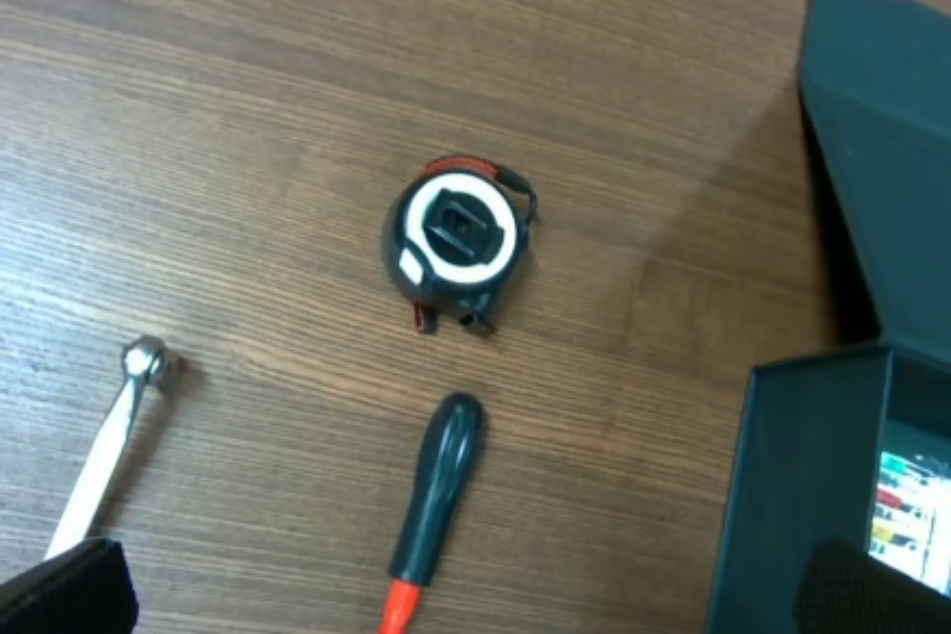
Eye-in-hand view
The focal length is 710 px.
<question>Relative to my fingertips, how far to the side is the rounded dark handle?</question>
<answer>0.6 cm left</answer>
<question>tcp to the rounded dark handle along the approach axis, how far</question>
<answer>15.8 cm</answer>
